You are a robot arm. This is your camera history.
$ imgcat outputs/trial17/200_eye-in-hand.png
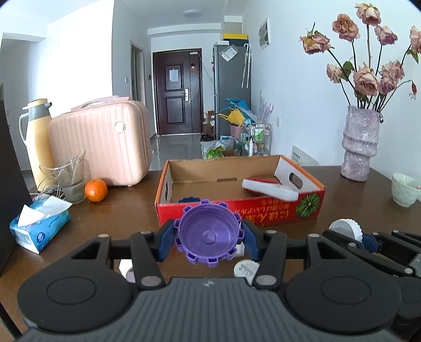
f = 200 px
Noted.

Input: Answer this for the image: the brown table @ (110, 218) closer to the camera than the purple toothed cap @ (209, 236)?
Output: No
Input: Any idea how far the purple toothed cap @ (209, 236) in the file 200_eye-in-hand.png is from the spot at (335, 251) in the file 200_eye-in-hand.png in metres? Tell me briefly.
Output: That's roughly 0.09 m.
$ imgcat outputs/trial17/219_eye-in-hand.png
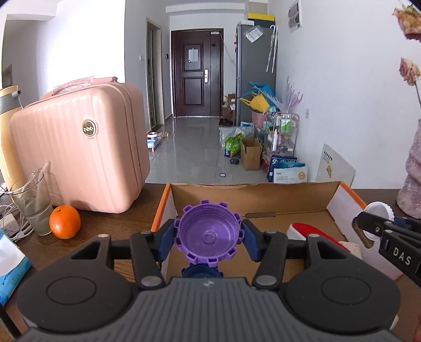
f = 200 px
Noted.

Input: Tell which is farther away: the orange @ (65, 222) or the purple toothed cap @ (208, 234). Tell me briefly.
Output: The orange, it's more distant.
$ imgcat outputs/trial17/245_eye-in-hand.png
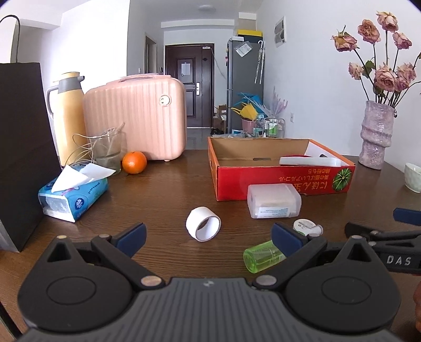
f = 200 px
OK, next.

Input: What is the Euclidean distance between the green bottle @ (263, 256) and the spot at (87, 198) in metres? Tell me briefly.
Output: I'd say 0.31 m.
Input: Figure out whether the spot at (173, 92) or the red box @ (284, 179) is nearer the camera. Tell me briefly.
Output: The red box @ (284, 179), by the look of it.
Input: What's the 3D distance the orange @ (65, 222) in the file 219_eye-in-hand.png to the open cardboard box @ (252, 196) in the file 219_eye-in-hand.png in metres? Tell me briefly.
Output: Around 0.33 m.
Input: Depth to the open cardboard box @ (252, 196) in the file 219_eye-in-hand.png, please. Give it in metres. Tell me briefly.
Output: I'd estimate 0.33 m.
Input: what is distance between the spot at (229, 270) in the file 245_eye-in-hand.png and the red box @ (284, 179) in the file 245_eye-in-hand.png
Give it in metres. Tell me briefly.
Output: My estimate is 0.21 m.
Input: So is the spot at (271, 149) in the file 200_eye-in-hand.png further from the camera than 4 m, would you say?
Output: No
